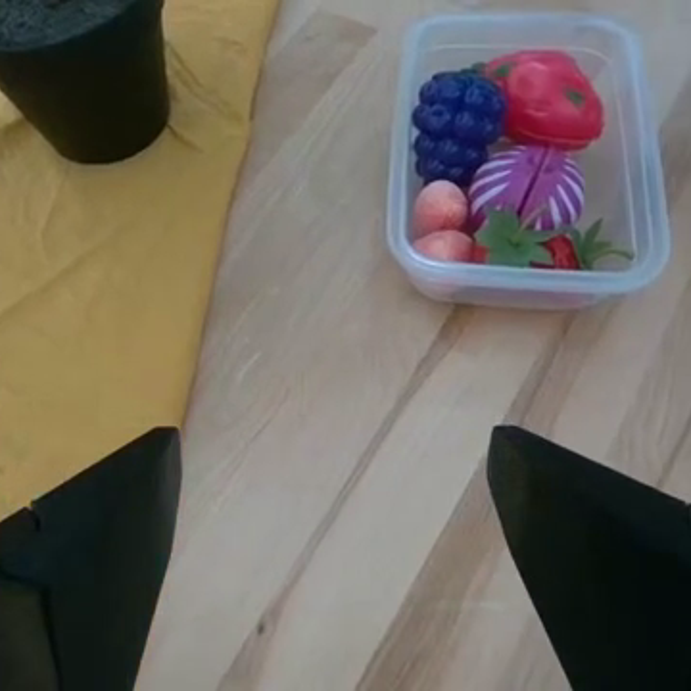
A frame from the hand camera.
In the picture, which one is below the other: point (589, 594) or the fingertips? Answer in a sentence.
In the picture, point (589, 594) is below the fingertips.
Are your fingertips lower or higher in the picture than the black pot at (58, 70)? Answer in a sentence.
In the picture, the fingertips appear lower than the black pot at (58, 70).
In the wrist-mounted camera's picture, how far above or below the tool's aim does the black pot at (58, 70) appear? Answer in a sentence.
In the wrist view, the vertical jog that puts the tool tip in line with the black pot at (58, 70) is 8.2 cm up.
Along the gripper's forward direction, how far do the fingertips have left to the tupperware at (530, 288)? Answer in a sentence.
The tupperware at (530, 288) lies ahead of the gripper tips, along the gripper axis, by 16.2 cm.
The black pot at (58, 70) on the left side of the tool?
Yes
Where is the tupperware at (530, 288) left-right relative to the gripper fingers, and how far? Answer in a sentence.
The arm's lateral step to align the jaws with the tupperware at (530, 288) is 9.5 cm right.
